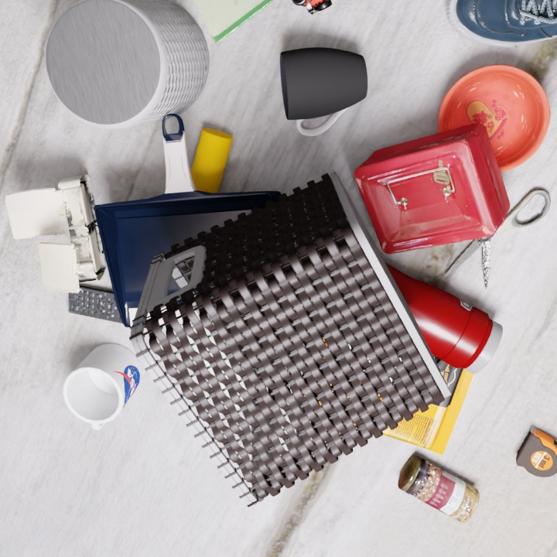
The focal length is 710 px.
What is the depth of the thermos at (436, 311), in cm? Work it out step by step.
Opposite edges: (386, 266), (500, 326)
Physical size across the view ≈ 17.4 cm
Apparent size = √((500 - 386)² + (326 - 266)²) = 129 px
Distance = focal length × physical size / apparent size = 710 × 17.4 / 129 = 95.8 cm
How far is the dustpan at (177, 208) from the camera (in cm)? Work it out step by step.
Opposite edges: (124, 325), (276, 191)
Physical size across the view ≈ 26.2 cm
Apparent size = √((276 - 124)² + (325 - 191)²) = 203 px
Distance = focal length × physical size / apparent size = 710 × 26.2 / 203 = 91.6 cm
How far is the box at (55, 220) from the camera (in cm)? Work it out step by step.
Opposite edges: (47, 187), (74, 293)
Physical size across the view ≈ 14.4 cm
Apparent size = √((74 - 47)² + (293 - 187)²) = 109 px
Distance = focal length × physical size / apparent size = 710 × 14.4 / 109 = 93.8 cm
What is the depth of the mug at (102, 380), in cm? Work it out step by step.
Opposite edges: (132, 352), (74, 415)
Physical size across the view ≈ 13.0 cm
Apparent size = √((132 - 74)² + (415 - 352)²) = 86 px
Distance = focal length × physical size / apparent size = 710 × 13.0 / 86 = 107.3 cm
